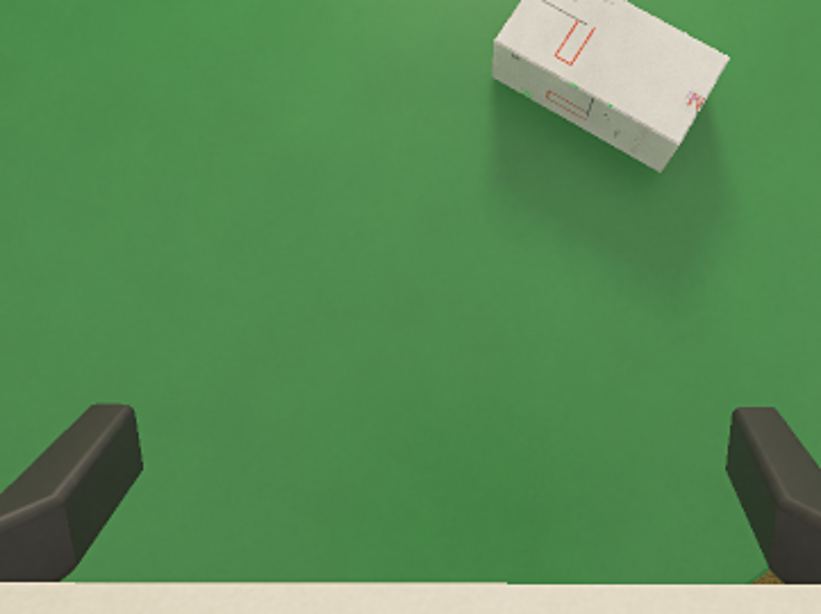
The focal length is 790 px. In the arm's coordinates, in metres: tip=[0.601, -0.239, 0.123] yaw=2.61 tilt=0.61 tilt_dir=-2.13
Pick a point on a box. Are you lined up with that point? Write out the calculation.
Box: pixel (606, 64)
Going straight down, the gripper lands at: (458, 437)
Gap right in the picture ~ 0.054 m
Gap up in the picture ~ 0.136 m
Picture right, in the arm's axes = (cos(yaw), sin(yaw)) = (cos(2.61), sin(2.61)) = (-0.862, 0.507)
Picture up, in the arm's axes = (-sin(yaw), cos(yaw)) = (-0.507, -0.862)
Move = gap right * picture right + gap up * picture up = 0.054 * (-0.862, 0.507) + 0.136 * (-0.507, -0.862) = (-0.115, -0.090) m
Goal = tip + move = (0.601, -0.239) + (-0.115, -0.090) = (0.486, -0.329) m
Distance to move = sqrt((-0.115)**2 + (-0.090)**2) = 0.146 m
Lined up (within 0.02 m)? 0.146 >= 0.02, so no
